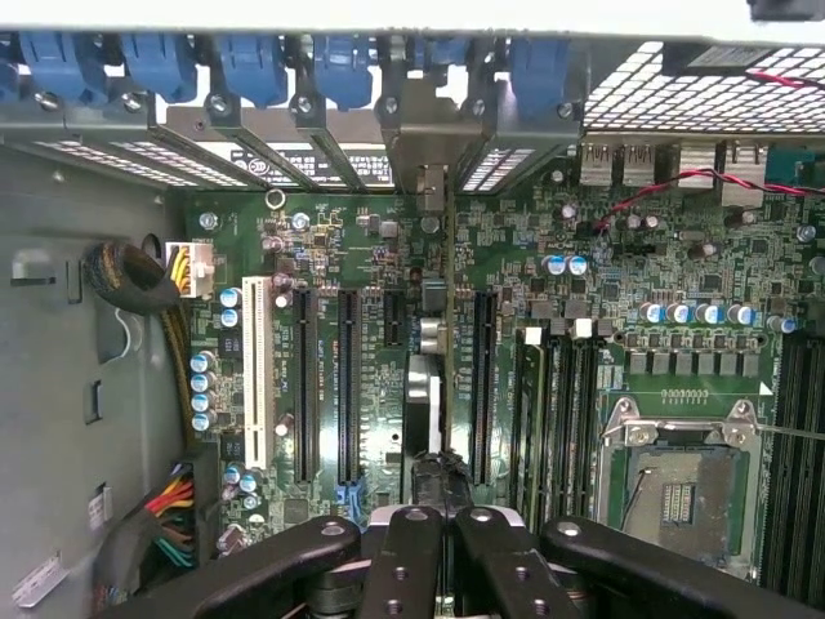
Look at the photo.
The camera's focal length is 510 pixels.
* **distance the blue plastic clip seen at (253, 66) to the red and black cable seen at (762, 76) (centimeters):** 12.0
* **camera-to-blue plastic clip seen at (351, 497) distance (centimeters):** 23.3
